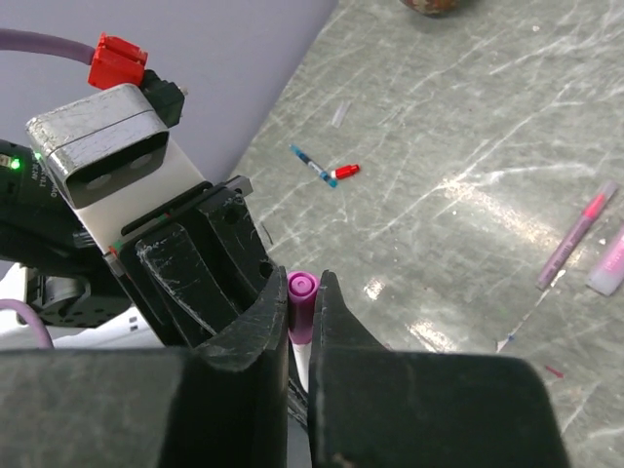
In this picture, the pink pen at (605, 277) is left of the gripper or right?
right
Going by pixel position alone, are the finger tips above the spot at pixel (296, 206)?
No
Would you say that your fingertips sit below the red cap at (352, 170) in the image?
Yes
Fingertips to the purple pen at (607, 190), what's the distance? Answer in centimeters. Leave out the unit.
35.4
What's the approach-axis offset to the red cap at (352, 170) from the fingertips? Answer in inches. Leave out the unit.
12.7
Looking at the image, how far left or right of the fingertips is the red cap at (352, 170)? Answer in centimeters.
right 4.8
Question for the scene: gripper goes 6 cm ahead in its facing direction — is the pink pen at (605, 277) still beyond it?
Yes
